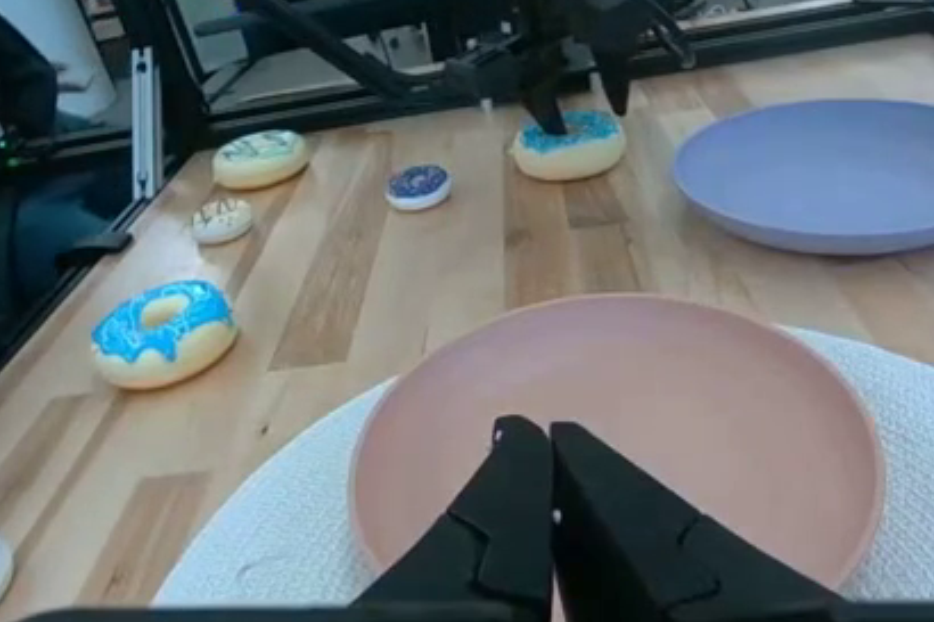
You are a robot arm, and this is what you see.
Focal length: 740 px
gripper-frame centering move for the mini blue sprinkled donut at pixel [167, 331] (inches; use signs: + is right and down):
(-7, 4)
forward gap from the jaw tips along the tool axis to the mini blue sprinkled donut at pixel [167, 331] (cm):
28
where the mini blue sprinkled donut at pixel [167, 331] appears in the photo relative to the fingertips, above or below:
above
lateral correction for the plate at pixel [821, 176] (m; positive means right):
0.22
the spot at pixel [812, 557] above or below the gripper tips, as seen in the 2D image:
below
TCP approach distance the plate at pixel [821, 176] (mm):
383
